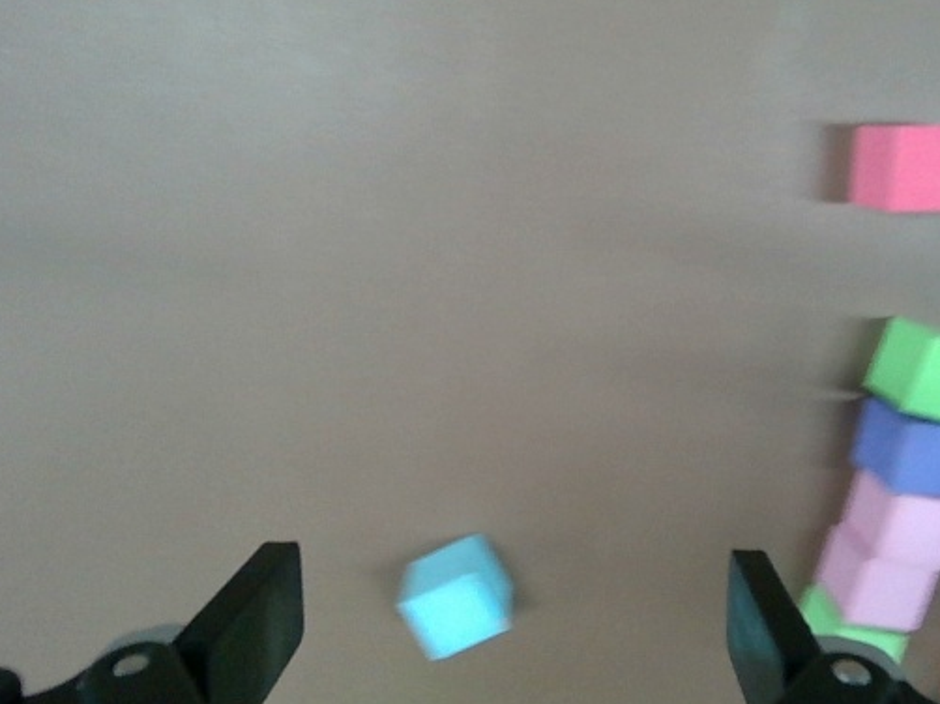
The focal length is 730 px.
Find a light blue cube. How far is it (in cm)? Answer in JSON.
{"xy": [457, 596], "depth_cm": 55.7}
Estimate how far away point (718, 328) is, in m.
0.584
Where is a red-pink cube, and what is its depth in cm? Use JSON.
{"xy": [916, 165], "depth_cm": 50.3}
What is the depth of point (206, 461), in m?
0.583
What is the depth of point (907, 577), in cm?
57.2
